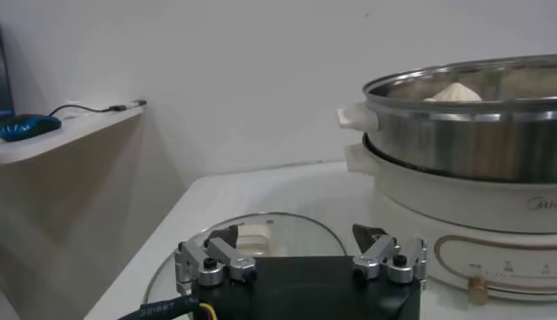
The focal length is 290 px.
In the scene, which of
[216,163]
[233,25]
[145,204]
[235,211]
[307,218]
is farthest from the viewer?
[145,204]

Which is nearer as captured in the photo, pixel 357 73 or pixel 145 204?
pixel 357 73

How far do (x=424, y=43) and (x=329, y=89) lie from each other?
220 millimetres

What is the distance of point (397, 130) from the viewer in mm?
313

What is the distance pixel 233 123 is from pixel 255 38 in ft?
0.666

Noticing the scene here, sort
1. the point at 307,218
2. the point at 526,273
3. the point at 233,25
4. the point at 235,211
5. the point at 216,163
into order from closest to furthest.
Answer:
the point at 526,273 < the point at 307,218 < the point at 235,211 < the point at 233,25 < the point at 216,163

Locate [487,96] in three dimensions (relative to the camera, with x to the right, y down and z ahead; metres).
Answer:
(0.317, -0.102, 0.434)

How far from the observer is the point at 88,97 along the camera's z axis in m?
0.722

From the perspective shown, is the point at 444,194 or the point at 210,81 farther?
the point at 210,81

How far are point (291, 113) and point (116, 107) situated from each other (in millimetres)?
409

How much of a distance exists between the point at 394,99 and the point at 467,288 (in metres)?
0.220

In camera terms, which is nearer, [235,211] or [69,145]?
[235,211]

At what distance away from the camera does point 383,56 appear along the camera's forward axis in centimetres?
62.9

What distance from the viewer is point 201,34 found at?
0.644m

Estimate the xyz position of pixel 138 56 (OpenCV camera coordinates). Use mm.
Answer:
(-338, -253, 673)

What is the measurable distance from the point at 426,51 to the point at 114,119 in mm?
693

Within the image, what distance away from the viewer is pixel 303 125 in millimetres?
702

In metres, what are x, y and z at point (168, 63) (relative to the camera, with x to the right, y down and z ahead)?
(-0.267, -0.236, 0.674)

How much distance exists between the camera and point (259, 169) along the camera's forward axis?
75.1cm

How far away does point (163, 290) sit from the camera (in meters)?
0.398

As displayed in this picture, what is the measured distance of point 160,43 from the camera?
2.157 ft

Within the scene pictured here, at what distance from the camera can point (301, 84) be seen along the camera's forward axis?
0.667 m

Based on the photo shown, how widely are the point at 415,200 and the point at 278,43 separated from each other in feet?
1.538
